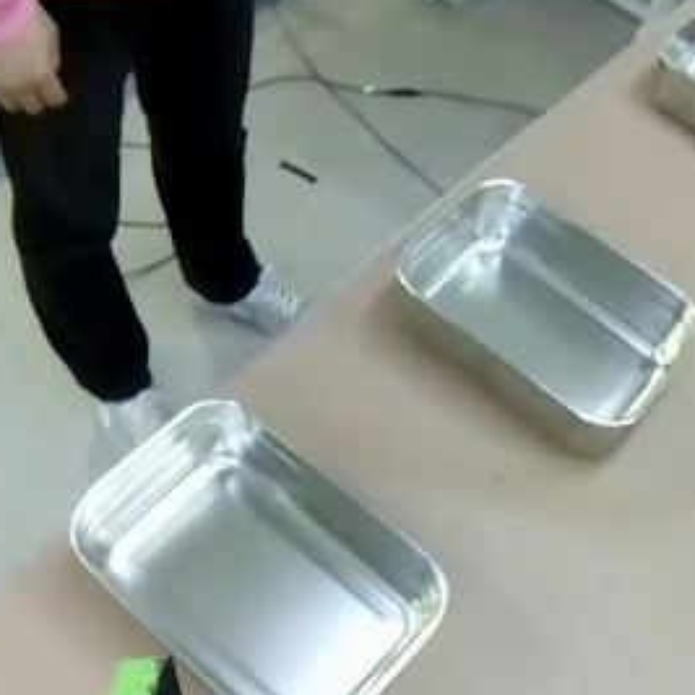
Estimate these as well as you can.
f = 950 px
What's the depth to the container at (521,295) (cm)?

About 65.5 centimetres.

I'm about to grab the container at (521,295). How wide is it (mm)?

About 188 millimetres.

